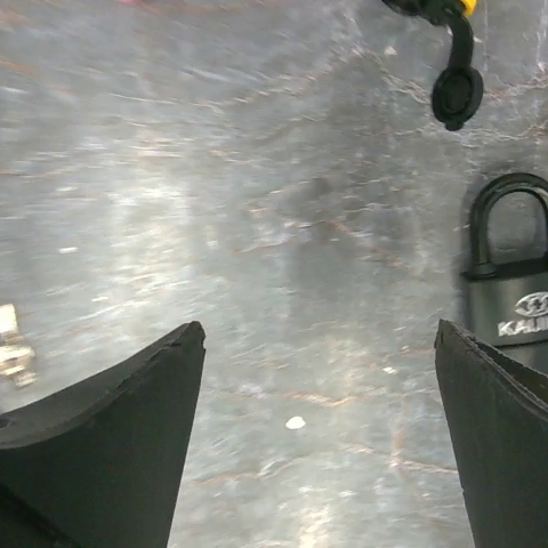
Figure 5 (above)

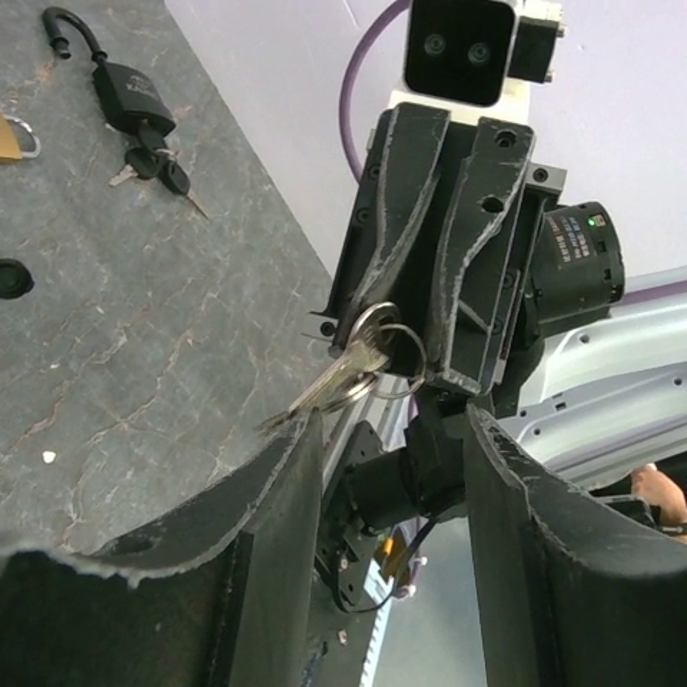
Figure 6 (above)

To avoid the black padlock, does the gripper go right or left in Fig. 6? right
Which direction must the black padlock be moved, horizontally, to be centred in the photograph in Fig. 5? left
